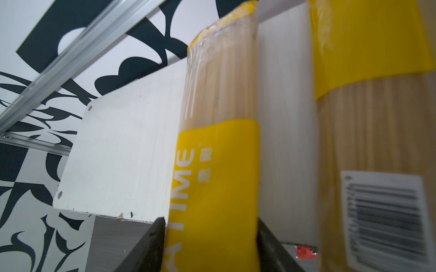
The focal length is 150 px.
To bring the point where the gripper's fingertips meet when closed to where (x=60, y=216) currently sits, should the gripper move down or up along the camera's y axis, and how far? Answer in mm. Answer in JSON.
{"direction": "down", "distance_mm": 283}

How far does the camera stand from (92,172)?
23.6 centimetres

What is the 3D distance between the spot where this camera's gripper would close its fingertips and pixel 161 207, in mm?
78

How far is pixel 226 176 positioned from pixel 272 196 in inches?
1.74

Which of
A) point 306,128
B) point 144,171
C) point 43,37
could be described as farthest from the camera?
point 43,37

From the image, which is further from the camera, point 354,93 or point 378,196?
point 354,93

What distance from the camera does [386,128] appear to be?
0.233ft

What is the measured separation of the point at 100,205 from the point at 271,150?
0.221 meters

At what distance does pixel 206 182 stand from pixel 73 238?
971 mm

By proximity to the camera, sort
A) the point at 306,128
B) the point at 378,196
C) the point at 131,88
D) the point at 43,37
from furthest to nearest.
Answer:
1. the point at 43,37
2. the point at 131,88
3. the point at 306,128
4. the point at 378,196

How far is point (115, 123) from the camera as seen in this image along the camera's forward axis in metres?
0.250

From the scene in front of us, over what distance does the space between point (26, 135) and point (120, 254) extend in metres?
0.580

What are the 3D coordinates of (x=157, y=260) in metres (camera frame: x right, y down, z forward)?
(-0.026, 0.059, 0.078)

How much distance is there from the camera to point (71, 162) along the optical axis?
0.922 feet

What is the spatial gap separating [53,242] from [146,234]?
927 millimetres

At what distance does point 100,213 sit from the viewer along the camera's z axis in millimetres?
196

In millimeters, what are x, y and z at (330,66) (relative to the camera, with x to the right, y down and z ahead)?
(80, -44, 100)

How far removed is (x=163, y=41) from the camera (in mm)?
307

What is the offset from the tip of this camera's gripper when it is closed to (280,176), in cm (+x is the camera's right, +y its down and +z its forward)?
(5.4, -2.4, 1.6)

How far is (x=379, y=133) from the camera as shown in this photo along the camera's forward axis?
0.072 meters

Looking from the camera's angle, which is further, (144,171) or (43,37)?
(43,37)

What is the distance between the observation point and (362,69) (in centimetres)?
8.5

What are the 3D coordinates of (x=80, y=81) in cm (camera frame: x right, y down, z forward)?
(-32.3, -13.4, 38.8)

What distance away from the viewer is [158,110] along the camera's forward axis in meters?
0.208

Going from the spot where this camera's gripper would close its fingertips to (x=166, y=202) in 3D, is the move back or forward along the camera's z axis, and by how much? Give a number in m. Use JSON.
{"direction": "forward", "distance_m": 0.059}

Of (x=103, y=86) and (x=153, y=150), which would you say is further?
(x=103, y=86)

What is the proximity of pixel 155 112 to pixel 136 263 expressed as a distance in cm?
17.3
